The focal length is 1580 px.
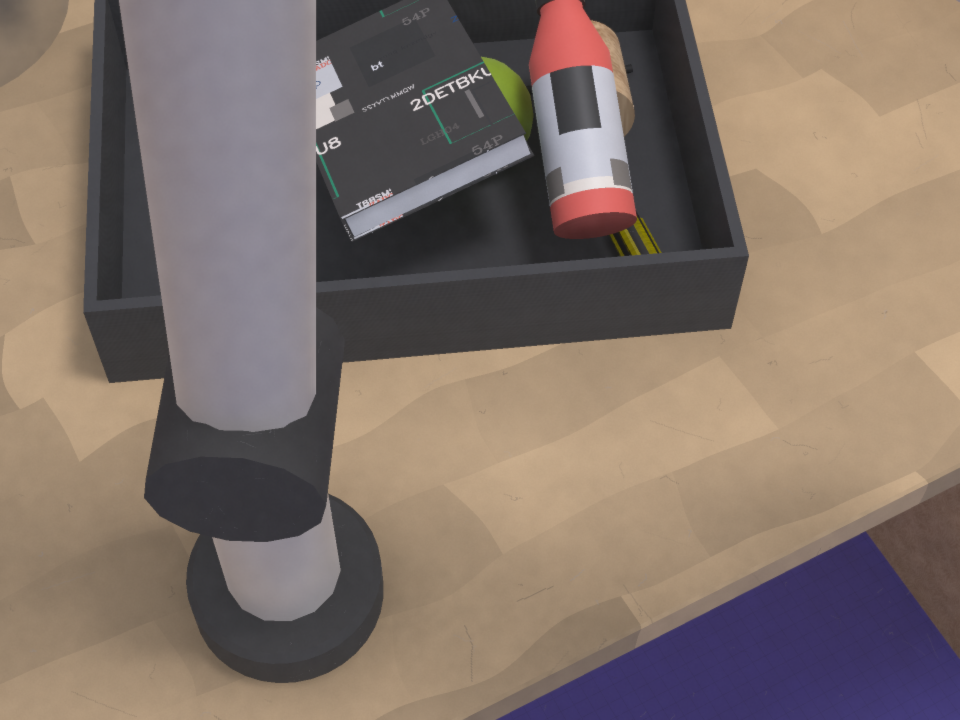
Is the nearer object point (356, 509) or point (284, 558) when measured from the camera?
point (284, 558)

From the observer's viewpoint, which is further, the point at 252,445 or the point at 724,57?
the point at 724,57

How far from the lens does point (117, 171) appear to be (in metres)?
1.006

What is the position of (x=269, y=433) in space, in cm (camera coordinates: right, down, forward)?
(-8.9, 3.1, 66.7)

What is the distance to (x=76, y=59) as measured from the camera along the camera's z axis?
3.586ft

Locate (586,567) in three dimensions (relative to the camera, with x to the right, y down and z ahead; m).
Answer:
(0.060, 0.116, 0.885)

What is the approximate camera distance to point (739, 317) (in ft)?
3.207

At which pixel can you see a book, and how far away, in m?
(407, 115), 0.942 m

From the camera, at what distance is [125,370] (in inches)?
37.01

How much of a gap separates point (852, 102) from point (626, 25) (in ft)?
0.538

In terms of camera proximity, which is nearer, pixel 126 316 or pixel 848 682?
pixel 126 316

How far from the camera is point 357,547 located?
85.2 centimetres

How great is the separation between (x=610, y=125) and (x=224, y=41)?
488 mm

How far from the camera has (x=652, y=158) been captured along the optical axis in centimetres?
104.3

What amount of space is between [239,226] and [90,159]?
0.436 metres

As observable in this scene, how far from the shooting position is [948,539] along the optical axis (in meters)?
1.748

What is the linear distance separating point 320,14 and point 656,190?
25.5 cm

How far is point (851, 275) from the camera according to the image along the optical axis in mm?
995
